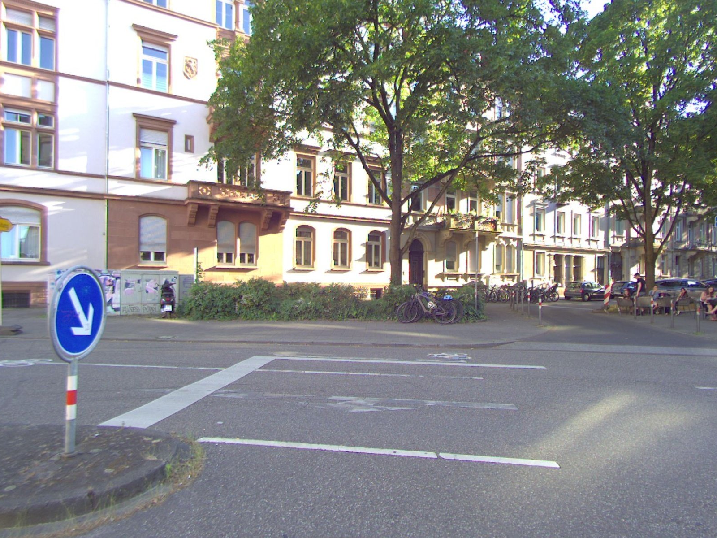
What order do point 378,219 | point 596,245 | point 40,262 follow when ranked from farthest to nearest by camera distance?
point 596,245, point 378,219, point 40,262

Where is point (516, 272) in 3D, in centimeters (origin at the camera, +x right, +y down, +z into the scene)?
(1218, 28, 3456)

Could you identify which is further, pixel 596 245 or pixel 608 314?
pixel 596 245

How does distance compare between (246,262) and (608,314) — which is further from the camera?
(246,262)

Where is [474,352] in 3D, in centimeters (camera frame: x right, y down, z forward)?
(244, 169, 933)

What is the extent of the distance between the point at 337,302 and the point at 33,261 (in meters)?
13.3

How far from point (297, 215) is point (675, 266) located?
147 feet

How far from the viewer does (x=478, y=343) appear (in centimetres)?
1075

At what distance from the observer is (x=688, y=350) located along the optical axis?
10.4 m

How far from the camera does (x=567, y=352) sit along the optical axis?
9.66 m

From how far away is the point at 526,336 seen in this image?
11.5 metres

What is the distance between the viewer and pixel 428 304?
1396 centimetres

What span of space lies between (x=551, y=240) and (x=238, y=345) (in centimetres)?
3320

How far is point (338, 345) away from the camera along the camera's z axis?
9.90 m

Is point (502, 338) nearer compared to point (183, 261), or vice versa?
point (502, 338)

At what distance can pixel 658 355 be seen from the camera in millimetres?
9315

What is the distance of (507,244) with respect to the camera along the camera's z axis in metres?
34.3

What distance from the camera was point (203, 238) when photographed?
70.9 feet

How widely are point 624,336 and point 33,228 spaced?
22288 mm

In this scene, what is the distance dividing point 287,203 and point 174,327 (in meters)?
11.8

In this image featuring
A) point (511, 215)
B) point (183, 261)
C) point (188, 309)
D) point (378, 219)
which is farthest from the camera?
point (511, 215)

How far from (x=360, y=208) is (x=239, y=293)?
13.1 m

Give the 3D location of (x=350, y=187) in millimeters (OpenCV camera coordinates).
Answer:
(-519, -4687, 26431)
